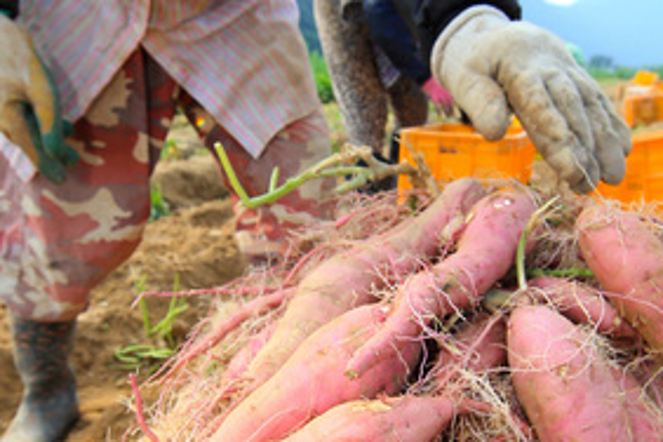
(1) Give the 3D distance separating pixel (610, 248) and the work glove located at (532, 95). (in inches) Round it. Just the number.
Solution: 6
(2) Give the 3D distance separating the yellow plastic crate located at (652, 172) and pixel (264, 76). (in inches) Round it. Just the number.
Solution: 24
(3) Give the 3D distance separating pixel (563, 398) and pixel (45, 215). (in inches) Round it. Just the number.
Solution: 21
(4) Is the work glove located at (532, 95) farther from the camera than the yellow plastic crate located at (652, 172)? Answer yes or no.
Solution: no
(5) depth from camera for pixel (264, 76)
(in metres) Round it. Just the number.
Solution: 0.84
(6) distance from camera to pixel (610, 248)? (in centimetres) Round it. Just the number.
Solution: 54
